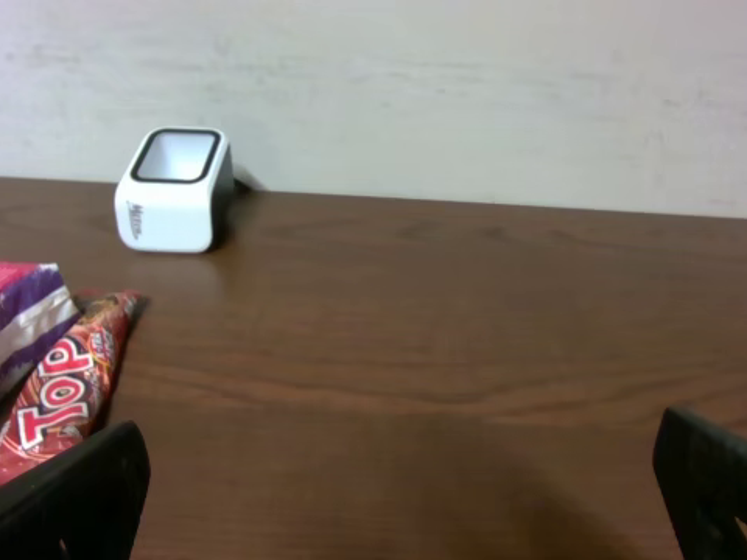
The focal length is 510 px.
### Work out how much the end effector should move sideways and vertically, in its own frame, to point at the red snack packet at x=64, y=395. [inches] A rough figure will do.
8 in left; 4 in down

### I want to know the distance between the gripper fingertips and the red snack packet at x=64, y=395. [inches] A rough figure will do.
11 in

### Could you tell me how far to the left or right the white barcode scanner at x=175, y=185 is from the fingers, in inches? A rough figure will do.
8 in left

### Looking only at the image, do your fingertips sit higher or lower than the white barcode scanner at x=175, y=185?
lower

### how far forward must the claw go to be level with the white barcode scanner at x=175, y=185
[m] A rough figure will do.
0.38 m

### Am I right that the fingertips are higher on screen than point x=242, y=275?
no

